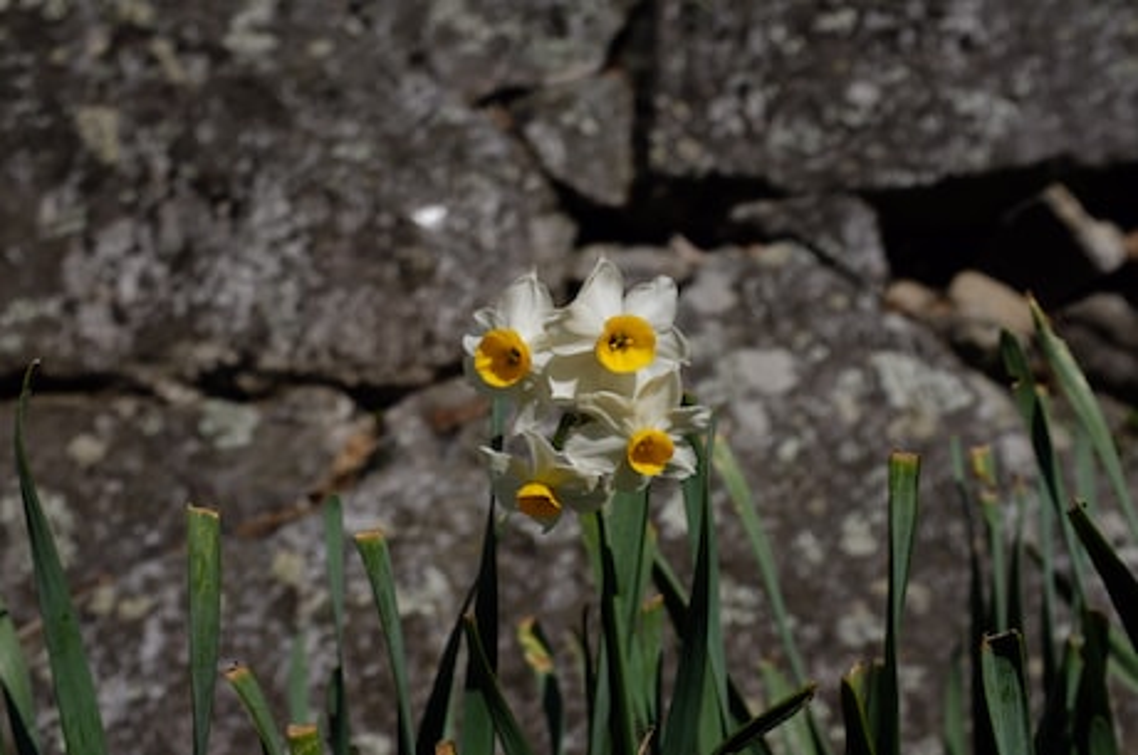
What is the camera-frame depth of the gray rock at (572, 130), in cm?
158.6
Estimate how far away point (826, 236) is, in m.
1.55
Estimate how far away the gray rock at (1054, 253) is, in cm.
157.1
